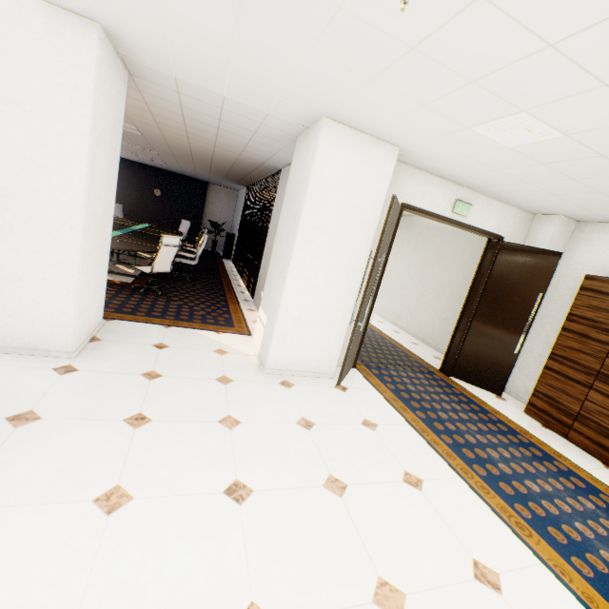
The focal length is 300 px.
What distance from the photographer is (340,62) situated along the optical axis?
218 centimetres

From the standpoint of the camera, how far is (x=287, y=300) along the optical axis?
3682 mm

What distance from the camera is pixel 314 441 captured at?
2807 mm

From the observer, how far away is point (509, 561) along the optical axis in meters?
2.08

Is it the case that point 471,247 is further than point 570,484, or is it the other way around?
point 471,247

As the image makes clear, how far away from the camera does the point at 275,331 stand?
12.3 feet

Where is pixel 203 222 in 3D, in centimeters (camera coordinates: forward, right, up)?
(1455, -484, 393)

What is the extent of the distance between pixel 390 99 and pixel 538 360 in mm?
4744

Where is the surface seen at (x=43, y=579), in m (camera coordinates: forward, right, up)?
(1.39, -1.19, -1.26)

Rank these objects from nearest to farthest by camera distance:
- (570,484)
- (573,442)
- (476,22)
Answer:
(476,22), (570,484), (573,442)

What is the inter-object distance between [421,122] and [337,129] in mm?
905

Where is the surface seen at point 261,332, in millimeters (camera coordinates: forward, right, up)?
(4301, -612, -396)

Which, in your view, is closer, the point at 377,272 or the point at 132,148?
the point at 377,272

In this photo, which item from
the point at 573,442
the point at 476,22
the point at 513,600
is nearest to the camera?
the point at 476,22

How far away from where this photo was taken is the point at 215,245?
14.2m

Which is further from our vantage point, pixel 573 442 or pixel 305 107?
pixel 573 442

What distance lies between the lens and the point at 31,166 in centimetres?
262

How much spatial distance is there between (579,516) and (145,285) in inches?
265

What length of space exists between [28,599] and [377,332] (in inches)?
259

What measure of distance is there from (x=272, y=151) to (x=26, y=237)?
378 cm

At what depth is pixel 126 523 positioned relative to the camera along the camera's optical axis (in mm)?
1709

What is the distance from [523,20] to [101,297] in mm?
4451

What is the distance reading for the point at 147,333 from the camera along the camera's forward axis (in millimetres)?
4121
